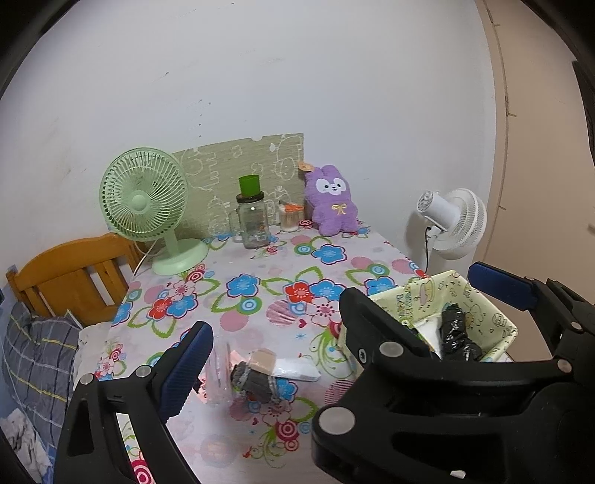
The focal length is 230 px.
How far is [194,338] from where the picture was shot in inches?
3.68

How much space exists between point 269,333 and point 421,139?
0.861 meters

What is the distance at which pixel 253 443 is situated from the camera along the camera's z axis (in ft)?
0.663

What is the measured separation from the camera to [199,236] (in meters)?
0.679

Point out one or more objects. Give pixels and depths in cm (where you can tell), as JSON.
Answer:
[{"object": "green desk fan", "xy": [144, 197], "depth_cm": 37.1}, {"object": "purple plush rabbit", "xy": [333, 203], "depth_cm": 61.3}, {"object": "wooden headboard", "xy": [70, 276]}, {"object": "clear plastic bag", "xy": [219, 369]}, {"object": "pale green fabric box", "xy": [495, 309]}, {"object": "flowered tablecloth", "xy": [260, 268], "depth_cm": 51.7}]

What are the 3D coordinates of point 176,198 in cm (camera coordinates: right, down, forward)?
(-26.1, -13.1, 42.2)

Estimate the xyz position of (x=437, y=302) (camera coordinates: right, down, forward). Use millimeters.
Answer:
(217, 66, 311)

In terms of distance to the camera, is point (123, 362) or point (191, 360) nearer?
point (191, 360)

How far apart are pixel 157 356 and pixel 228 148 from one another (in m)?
0.552

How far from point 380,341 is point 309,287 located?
37.7 cm

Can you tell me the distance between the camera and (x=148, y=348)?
1.049 ft

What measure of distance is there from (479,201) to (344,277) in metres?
0.624

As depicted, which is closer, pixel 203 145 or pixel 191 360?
pixel 191 360

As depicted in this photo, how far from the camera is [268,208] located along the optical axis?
701 millimetres

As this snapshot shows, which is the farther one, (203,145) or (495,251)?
(495,251)

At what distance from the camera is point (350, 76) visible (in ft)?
1.769

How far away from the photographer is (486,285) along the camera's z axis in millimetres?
115

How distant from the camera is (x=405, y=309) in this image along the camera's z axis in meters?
0.295
